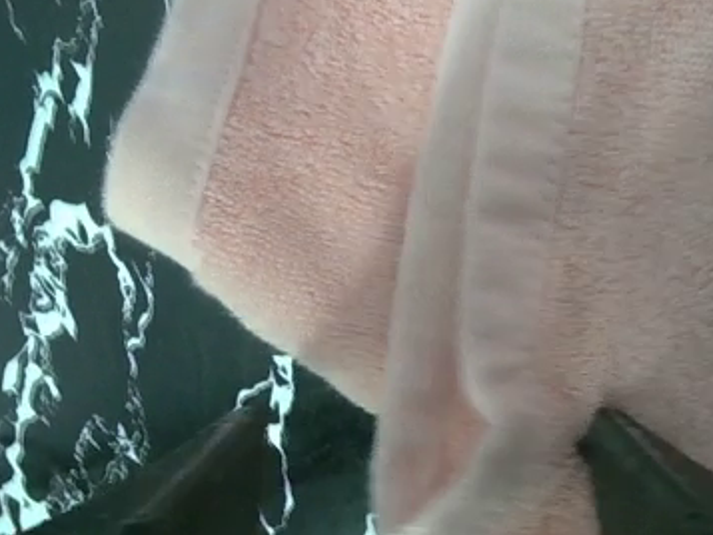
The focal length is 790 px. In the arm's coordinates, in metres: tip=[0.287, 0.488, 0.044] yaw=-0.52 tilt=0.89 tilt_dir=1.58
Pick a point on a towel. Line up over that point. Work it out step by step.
Towel: at (536, 134)
Going straight down, the gripper lands at: (426, 429)
Offset right in the picture: about 0.023 m
Offset up in the picture: about 0.053 m
Picture right, in the arm's axes = (cos(yaw), sin(yaw)) = (cos(-0.52), sin(-0.52)) = (0.868, -0.497)
Picture up, in the arm's axes = (-sin(yaw), cos(yaw)) = (0.497, 0.868)
Move = offset right * picture right + offset up * picture up = 0.023 * (0.868, -0.497) + 0.053 * (0.497, 0.868) = (0.046, 0.035) m
Goal = tip + move = (0.287, 0.488) + (0.046, 0.035) = (0.333, 0.523) m
Length of the move = sqrt(0.046^2 + 0.035^2) = 0.058 m
Lined up already (within 0.02 m)? 0.058 >= 0.02, so no
